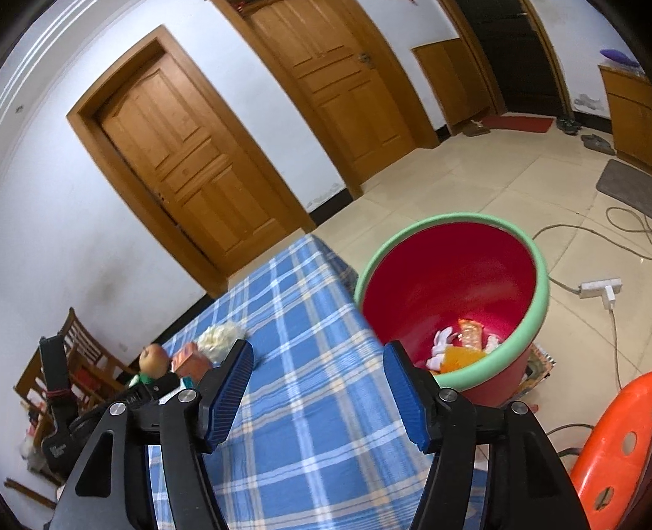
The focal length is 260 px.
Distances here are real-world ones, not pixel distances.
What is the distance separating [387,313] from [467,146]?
192.3cm

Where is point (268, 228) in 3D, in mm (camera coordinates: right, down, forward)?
(-459, -299, 2017)

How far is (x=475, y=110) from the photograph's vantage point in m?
1.836

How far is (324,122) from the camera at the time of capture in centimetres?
178.7

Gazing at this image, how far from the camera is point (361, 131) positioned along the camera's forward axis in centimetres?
190.8

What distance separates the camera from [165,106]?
136.1 centimetres

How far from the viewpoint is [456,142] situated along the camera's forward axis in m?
1.797

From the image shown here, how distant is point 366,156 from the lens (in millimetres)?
2005

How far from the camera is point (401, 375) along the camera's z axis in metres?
0.085

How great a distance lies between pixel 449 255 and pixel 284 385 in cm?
29.1

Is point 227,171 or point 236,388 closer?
point 236,388

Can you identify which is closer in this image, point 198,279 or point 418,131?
point 198,279

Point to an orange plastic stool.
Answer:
(617, 451)

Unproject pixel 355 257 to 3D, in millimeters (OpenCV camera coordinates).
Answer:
(157, -42, 1369)

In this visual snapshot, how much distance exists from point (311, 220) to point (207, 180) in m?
0.860

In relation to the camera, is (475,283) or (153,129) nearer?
(475,283)

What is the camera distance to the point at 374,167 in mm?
2062

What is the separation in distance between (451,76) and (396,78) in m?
0.583
